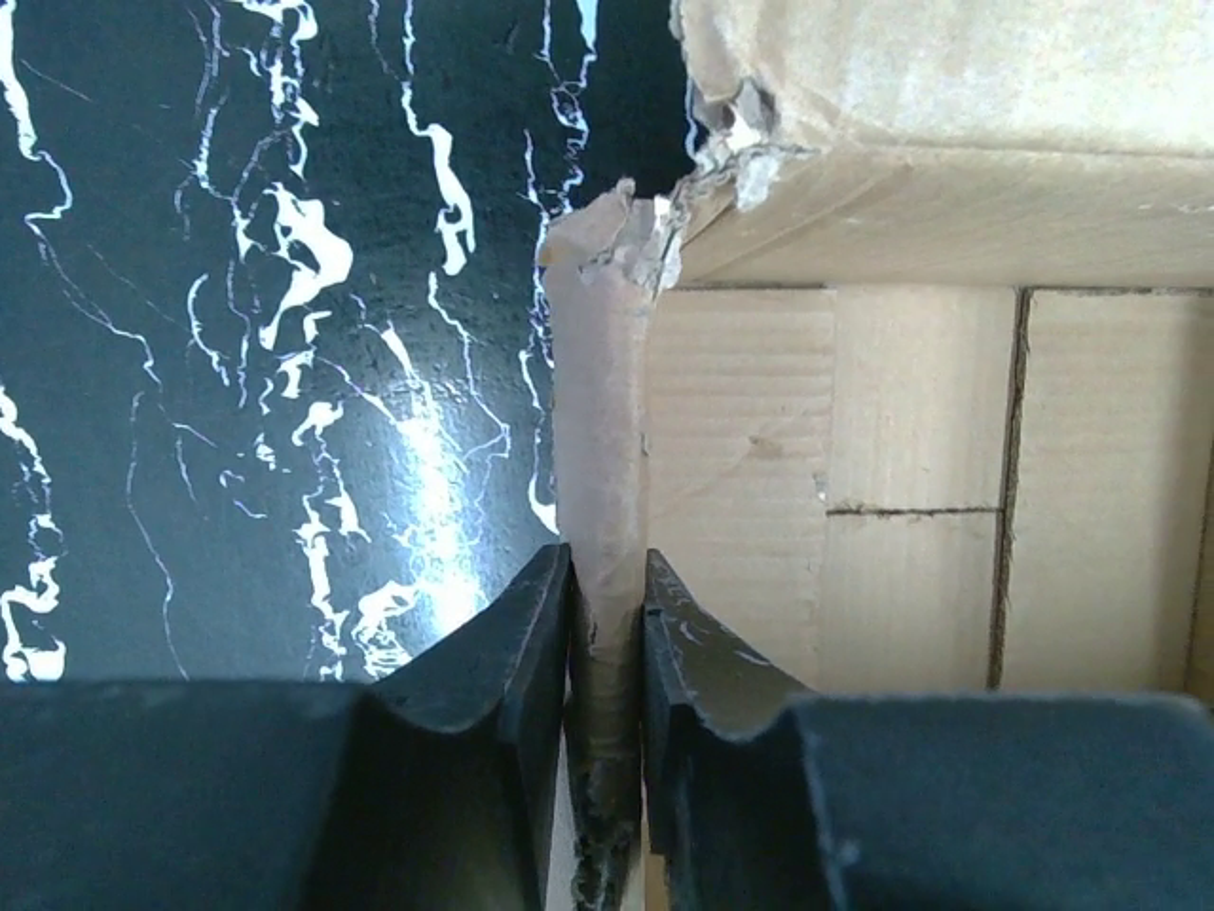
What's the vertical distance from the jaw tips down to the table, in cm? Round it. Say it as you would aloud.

fourteen centimetres

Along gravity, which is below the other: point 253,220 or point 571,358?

point 253,220

